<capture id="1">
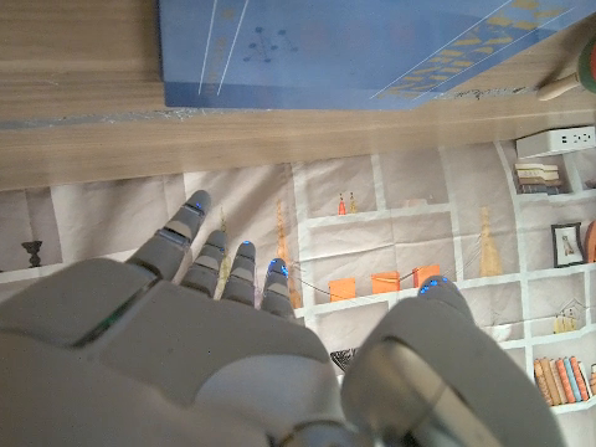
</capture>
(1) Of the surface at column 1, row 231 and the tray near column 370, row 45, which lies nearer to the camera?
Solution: the tray near column 370, row 45
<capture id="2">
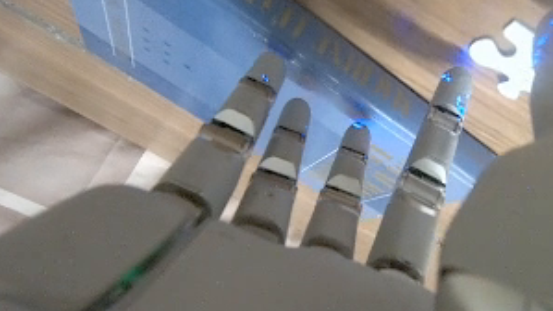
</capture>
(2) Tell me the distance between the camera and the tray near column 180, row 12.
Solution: 212 mm
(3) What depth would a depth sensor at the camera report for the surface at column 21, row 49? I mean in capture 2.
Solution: 506 mm
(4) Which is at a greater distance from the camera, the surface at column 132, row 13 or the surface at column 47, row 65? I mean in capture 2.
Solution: the surface at column 47, row 65
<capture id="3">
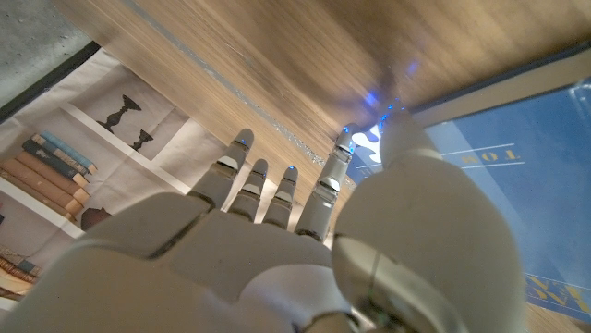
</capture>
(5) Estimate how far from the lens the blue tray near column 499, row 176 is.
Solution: 116 mm
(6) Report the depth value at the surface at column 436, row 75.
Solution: 116 mm
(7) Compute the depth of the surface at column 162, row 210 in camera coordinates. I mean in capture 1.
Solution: 497 mm
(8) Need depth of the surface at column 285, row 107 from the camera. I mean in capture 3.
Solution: 226 mm
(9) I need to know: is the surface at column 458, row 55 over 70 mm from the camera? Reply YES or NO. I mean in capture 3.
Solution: YES
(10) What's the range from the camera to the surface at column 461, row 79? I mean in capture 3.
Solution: 111 mm
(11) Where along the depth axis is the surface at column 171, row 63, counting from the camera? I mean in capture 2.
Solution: 273 mm
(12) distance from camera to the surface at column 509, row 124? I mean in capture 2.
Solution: 182 mm
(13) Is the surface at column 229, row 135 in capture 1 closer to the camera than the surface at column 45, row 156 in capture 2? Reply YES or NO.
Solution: YES
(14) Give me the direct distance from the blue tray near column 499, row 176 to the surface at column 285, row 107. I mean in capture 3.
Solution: 182 mm
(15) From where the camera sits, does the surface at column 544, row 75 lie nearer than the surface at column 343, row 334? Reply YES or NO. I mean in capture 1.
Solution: YES
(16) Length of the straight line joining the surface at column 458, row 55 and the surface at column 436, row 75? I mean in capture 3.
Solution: 13 mm
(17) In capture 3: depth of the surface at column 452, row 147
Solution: 119 mm
